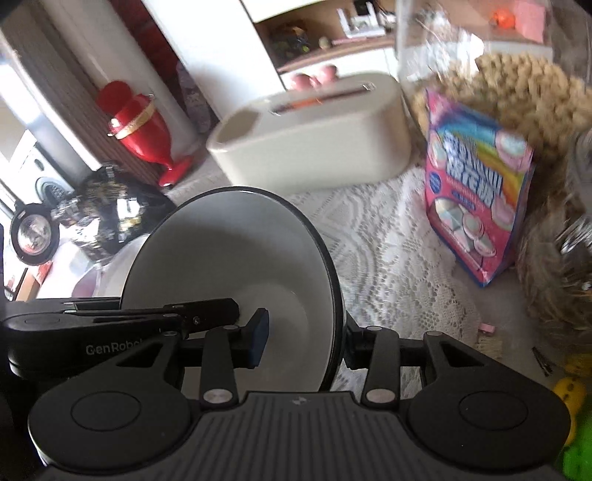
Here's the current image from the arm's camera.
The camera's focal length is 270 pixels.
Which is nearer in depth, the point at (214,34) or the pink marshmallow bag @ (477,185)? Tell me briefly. Should be the pink marshmallow bag @ (477,185).
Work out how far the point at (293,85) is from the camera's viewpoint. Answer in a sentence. The point at (293,85) sits about 0.312 m away.
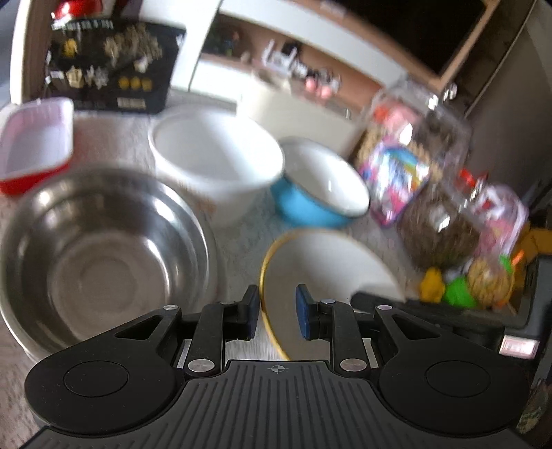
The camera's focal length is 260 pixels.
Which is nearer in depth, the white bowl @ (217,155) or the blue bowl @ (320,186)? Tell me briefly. Should be the white bowl.
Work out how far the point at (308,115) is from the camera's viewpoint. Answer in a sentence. The point at (308,115) sits about 0.415 m away.
